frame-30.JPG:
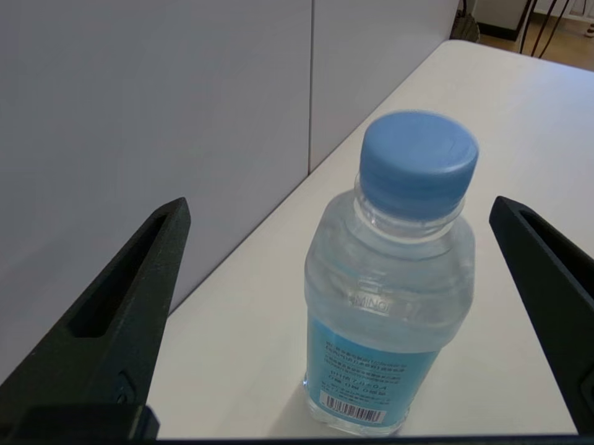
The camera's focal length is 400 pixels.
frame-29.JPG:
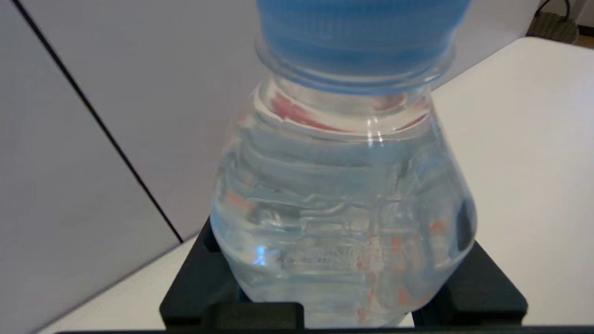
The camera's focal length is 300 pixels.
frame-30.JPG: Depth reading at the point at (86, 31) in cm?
15.6 cm.
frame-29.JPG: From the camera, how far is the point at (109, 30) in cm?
21.0 cm.
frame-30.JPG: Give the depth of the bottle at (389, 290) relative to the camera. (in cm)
13.3 cm.
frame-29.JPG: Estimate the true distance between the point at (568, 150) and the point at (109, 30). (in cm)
55.0 cm.
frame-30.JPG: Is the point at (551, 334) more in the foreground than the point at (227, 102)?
Yes.
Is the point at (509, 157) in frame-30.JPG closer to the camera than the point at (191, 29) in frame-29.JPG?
No.
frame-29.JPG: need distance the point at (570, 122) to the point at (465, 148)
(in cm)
17.7 cm.
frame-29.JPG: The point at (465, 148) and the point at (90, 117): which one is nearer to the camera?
The point at (90, 117).
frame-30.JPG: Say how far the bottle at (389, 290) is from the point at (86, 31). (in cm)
14.9 cm.
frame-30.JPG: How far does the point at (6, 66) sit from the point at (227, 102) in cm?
11.8 cm.
